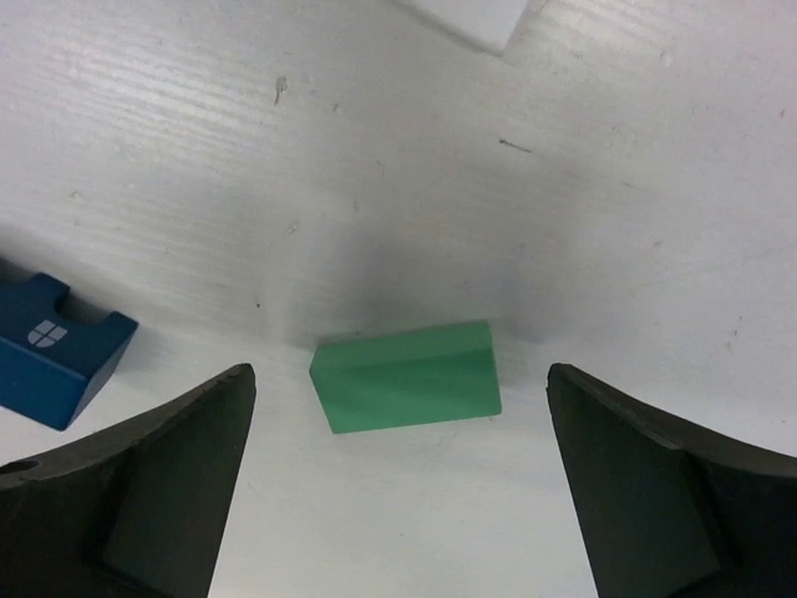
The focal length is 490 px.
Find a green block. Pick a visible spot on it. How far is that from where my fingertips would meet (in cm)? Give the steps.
Where the fingertips would meet: pixel (403, 365), depth ≈ 14.9 cm
Green block: pixel (406, 375), depth ≈ 15.3 cm
Forward = object depth - fingertip depth = 15.3 - 14.9 = 0.4 cm
Right of the fingertips ≈ 0.1 cm
Down from the fingertips ≈ 0.4 cm
Straight-line distance = sqrt(forward^2 + right^2 + down^2) = sqrt(0.4^2 + 0.1^2 + 0.4^2) = 0.6 cm
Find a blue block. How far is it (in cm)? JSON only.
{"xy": [56, 361], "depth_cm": 14.0}
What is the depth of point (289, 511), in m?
0.213
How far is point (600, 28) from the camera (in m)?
0.112
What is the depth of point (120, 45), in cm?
12.0
